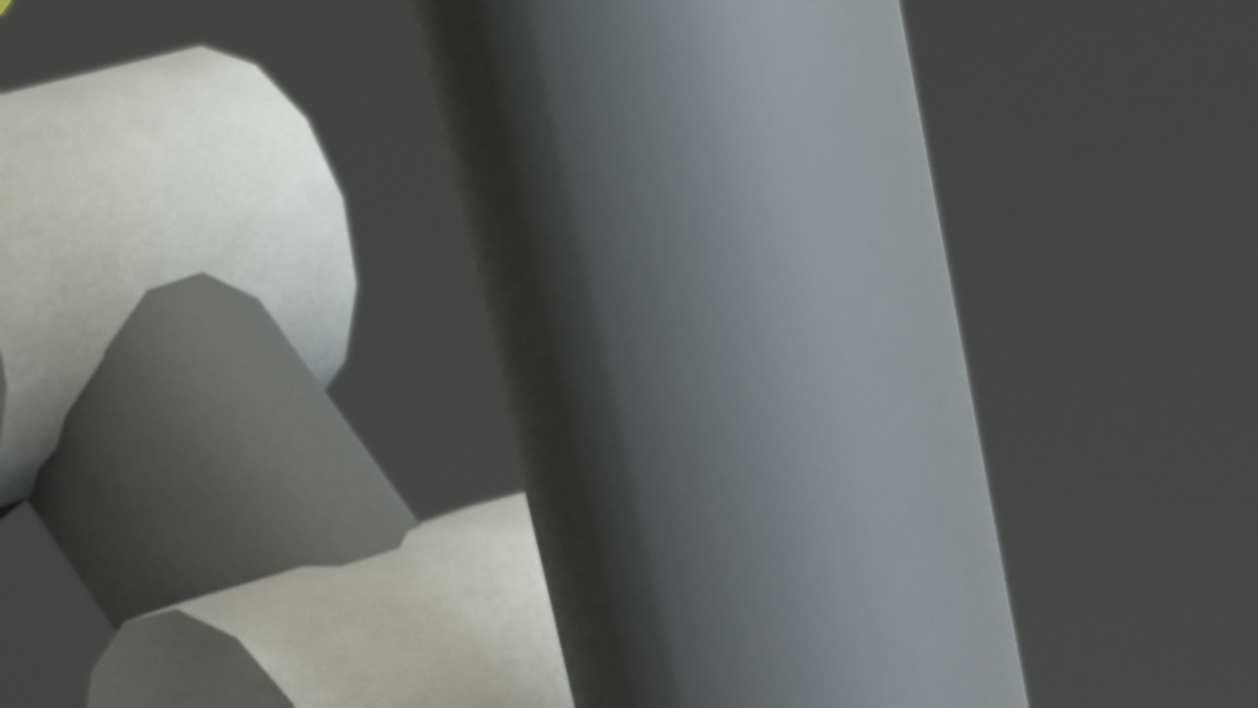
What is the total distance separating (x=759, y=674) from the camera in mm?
826

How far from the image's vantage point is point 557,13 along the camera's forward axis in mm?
775

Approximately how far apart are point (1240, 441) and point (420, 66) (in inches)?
21.25

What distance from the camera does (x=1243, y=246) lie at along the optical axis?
1.870m

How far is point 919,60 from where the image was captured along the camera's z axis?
6.905 feet

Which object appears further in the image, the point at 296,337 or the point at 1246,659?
the point at 1246,659

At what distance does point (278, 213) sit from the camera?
3.423 ft

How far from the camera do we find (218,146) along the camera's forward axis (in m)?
1.042

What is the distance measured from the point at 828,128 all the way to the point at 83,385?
0.269 metres

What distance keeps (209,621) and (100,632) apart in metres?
0.559

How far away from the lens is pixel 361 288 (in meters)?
1.824

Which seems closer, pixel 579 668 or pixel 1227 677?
pixel 579 668

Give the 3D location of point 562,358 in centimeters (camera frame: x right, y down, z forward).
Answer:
(-1.1, 0.1, 81.0)

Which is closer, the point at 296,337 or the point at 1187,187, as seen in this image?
the point at 296,337

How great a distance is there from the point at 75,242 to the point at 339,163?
957 mm

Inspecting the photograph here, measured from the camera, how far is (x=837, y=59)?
31.07 inches

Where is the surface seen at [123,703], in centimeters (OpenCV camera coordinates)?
(-10.3, 7.1, 99.4)

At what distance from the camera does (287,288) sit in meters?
1.046

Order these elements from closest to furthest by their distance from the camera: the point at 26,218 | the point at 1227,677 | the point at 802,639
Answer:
the point at 802,639 < the point at 26,218 < the point at 1227,677

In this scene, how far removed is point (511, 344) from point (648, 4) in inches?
3.02

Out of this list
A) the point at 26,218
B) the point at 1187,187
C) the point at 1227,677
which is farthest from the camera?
the point at 1187,187

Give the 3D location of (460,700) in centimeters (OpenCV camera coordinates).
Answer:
(-3.3, 6.9, 97.2)

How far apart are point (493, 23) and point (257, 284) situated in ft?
0.874
